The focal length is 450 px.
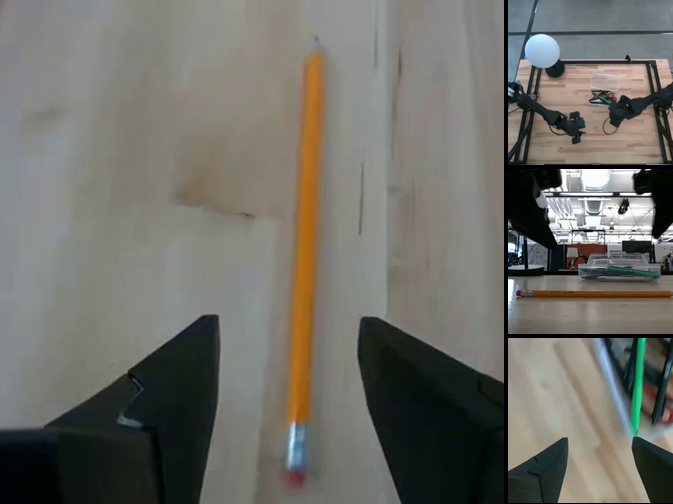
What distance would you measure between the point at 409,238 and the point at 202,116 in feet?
0.357

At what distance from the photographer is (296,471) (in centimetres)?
16.1

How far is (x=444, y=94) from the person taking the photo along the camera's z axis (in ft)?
0.786

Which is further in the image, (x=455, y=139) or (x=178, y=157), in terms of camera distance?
(x=455, y=139)

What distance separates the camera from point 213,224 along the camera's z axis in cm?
19.0

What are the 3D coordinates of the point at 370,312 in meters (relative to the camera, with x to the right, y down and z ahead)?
(0.049, 0.025, 0.188)

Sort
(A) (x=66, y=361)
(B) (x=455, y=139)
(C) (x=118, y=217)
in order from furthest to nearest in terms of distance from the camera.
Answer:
(B) (x=455, y=139) → (C) (x=118, y=217) → (A) (x=66, y=361)

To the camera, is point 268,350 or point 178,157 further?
point 178,157

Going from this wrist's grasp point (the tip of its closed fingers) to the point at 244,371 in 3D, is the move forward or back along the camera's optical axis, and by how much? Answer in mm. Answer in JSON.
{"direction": "forward", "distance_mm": 61}

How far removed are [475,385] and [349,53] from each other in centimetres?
21.0

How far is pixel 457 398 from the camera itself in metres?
0.066

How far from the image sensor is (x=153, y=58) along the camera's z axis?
8.47 inches

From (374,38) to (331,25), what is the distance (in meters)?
0.025

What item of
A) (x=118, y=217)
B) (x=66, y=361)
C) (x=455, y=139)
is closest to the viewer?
(x=66, y=361)

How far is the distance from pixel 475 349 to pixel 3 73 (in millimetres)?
237

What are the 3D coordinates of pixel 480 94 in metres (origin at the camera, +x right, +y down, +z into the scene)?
(0.123, -0.085, 0.244)

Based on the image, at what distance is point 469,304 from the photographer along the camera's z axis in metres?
0.198

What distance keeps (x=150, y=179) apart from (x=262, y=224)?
5.1cm

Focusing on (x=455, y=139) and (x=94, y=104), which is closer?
(x=94, y=104)

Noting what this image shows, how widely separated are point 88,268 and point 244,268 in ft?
0.199

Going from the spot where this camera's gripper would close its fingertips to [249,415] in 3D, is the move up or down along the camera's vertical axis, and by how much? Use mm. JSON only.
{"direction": "down", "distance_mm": 40}

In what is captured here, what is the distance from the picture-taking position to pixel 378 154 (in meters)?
0.218

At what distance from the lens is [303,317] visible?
0.587 feet

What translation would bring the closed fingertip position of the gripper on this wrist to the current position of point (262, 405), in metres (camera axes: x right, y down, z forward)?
(-0.005, 0.037, 0.058)

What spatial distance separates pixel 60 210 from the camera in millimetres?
181

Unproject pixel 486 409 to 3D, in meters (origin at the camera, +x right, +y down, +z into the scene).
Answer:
(0.033, 0.022, 0.062)

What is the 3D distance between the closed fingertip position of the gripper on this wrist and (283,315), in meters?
0.072
